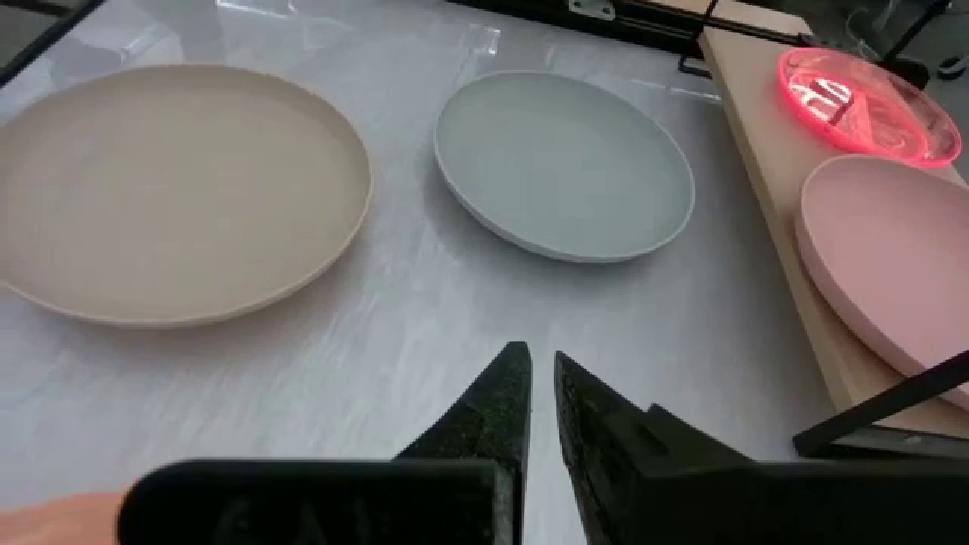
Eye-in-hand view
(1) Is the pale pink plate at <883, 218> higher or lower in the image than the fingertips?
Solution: The pale pink plate at <883, 218> is higher in the image.
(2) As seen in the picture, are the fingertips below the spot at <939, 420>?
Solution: No.
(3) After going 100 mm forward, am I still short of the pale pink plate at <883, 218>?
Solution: yes
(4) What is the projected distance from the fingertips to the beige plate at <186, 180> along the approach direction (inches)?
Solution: The beige plate at <186, 180>: 7.9 in.
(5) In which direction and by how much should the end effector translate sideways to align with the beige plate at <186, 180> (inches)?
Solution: I'd say 7.5 in to the left.
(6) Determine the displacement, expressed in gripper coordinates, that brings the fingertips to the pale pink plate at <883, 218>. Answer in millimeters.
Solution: You'd move 264 mm to the right, 26 mm down and 234 mm forward.
